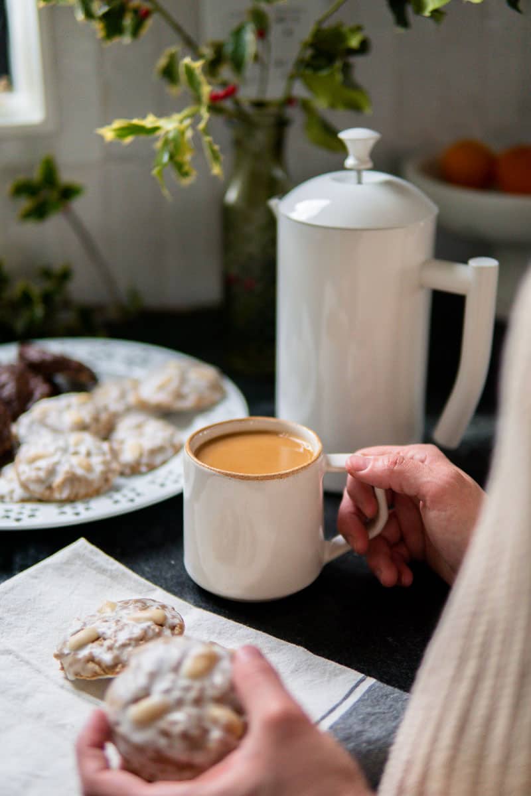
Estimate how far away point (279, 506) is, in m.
0.737
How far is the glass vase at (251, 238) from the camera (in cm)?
117.0
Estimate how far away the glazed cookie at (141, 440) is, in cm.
94.5
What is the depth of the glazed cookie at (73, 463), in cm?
86.5
